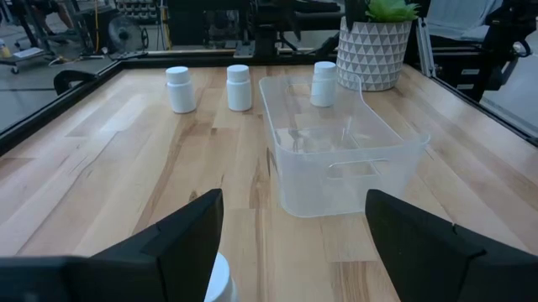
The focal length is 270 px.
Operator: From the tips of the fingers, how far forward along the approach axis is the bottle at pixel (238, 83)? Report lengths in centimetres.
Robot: 38.9 cm
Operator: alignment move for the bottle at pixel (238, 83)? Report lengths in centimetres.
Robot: left by 6.9 cm, then up by 0.9 cm
